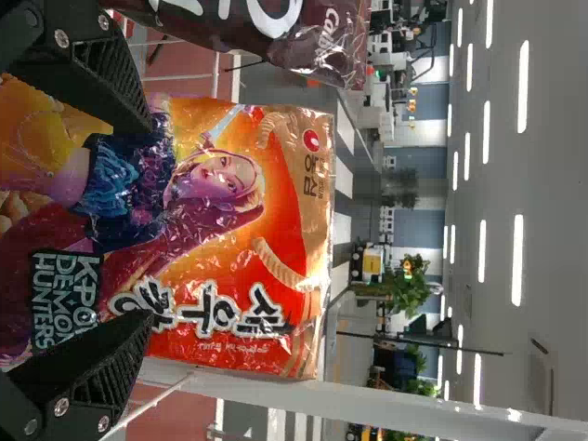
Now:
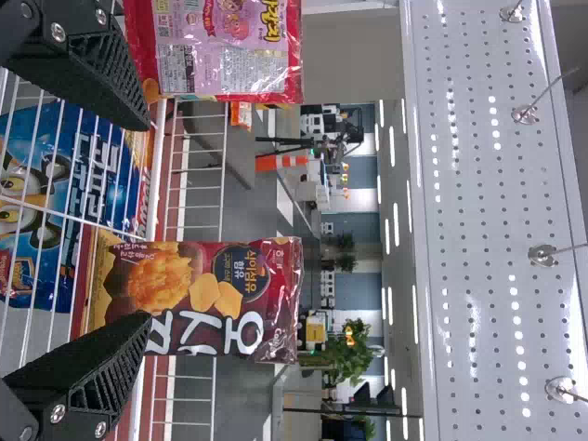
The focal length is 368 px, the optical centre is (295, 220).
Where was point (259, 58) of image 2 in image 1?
out of view
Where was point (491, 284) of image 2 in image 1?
out of view
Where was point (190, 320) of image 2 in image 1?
out of view
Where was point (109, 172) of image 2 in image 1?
out of view
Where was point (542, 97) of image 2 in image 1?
out of view
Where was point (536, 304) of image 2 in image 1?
out of view
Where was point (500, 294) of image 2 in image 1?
out of view
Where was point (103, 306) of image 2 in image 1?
out of view
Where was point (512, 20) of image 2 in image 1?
out of view
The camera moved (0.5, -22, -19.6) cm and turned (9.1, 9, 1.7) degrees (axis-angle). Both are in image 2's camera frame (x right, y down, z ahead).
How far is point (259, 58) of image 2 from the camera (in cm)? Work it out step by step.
Same point in image 1: out of view, so can't triangulate
Depth ≈ 48.4 cm
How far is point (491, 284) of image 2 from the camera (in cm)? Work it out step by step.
Same point in image 1: out of view, so can't triangulate
Depth ≈ 42.0 cm
